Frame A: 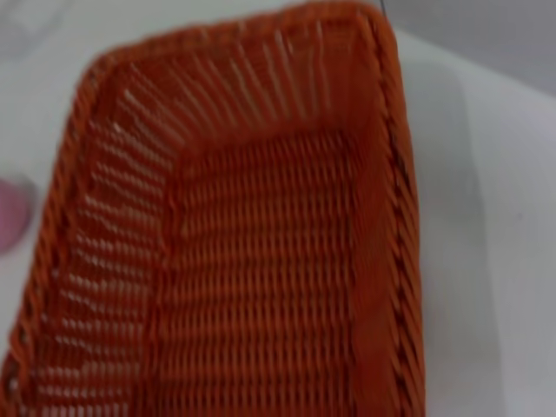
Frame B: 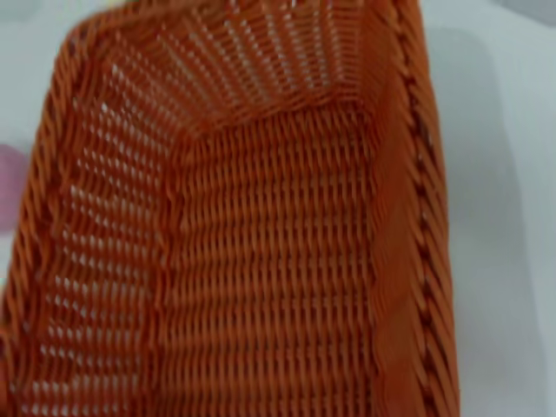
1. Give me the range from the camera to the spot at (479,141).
11.0 inches
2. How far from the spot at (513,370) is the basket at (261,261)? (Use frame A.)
5.9 inches
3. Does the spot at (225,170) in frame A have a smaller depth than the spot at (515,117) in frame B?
No
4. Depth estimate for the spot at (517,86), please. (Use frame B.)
11.1 inches
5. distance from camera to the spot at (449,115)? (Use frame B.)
11.3 inches
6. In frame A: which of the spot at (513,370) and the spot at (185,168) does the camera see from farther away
The spot at (185,168)
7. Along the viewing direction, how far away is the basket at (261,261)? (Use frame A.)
12.9 inches
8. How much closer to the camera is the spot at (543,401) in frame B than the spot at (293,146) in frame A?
4.7 inches
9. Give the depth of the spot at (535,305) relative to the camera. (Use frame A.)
10.9 inches
